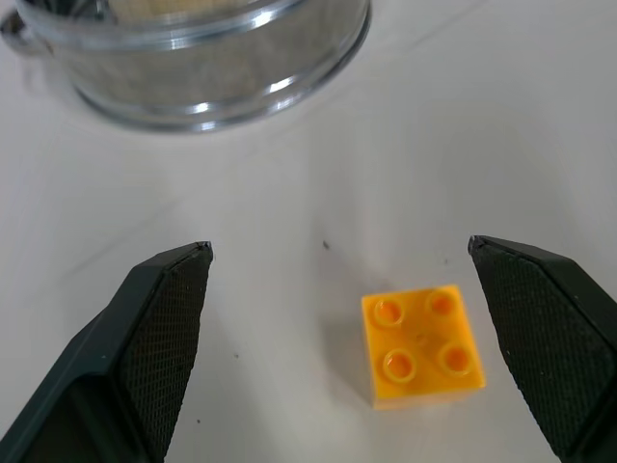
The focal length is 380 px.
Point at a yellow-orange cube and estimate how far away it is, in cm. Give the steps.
Location: (420, 346)
Endpoints: (368, 353), (473, 340)
Apparent size = √((473 - 368)² + (353 - 340)²) = 106 px
Physical size ≈ 3.3 cm
Depth = focal length × physical size / apparent size = 380 × 3.3 / 106 = 11.8 cm
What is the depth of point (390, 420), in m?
0.14
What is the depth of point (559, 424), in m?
0.07
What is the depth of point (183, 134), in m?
0.23
